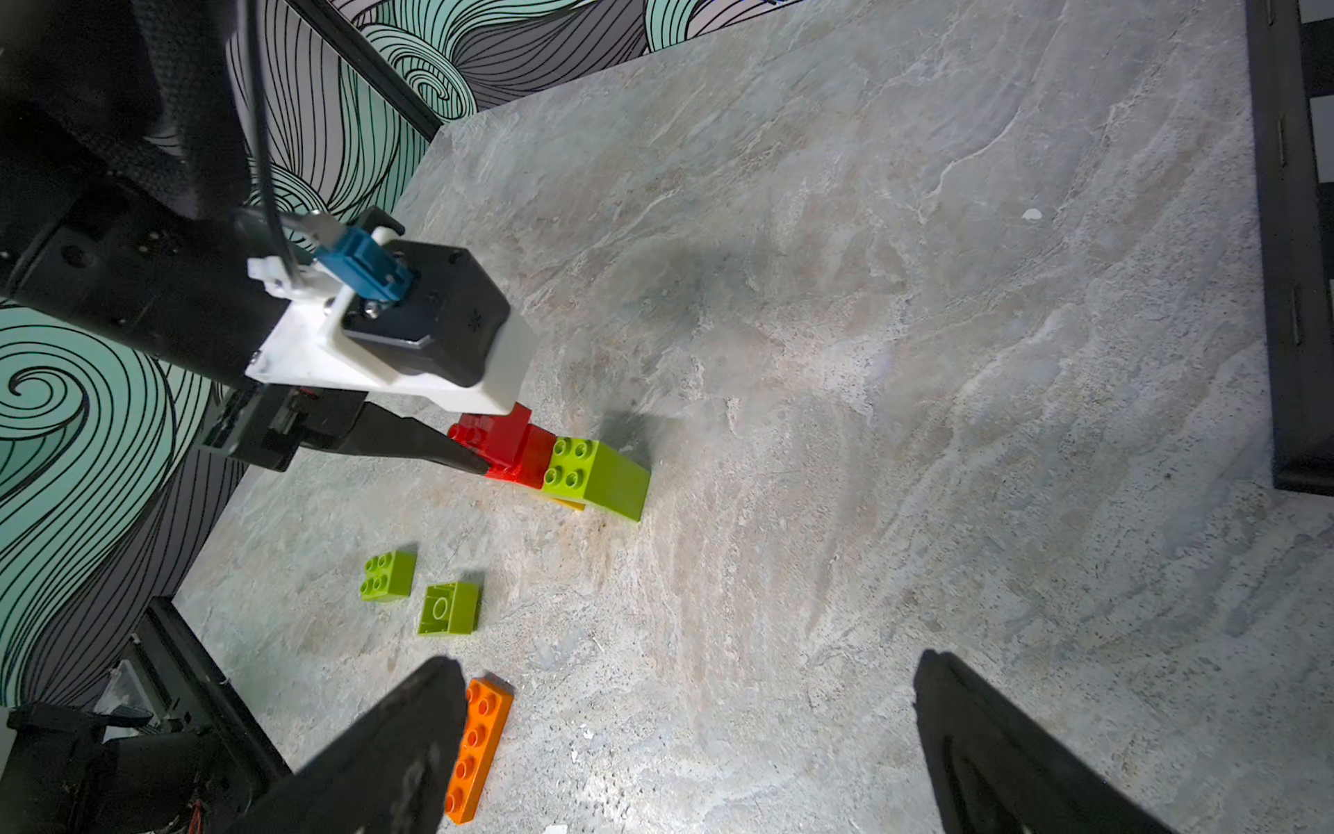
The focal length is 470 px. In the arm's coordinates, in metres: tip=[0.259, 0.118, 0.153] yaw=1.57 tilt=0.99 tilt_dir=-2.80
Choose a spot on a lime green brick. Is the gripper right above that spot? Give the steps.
Lime green brick: pixel (599, 477)
Going straight down, the gripper lands at: (829, 666)
Gap right in the picture ≈ -0.108 m
Gap up in the picture ≈ 0.088 m
Picture right, in the arm's axes = (cos(yaw), sin(yaw)) = (cos(1.57), sin(1.57)) = (0.001, 1.000)
Picture up, in the arm's axes = (-sin(yaw), cos(yaw)) = (-1.000, 0.001)
Move = gap right × picture right + gap up × picture up = -0.108 × (0.001, 1.000) + 0.088 × (-1.000, 0.001) = (-0.088, -0.108) m
Target = tip + move = (0.259, 0.118) + (-0.088, -0.108) = (0.171, 0.010) m
Length of the move = √((-0.088)² + (-0.108)²) = 0.139 m
Lined up (within 0.02 m)? 0.139 ≥ 0.02, so no
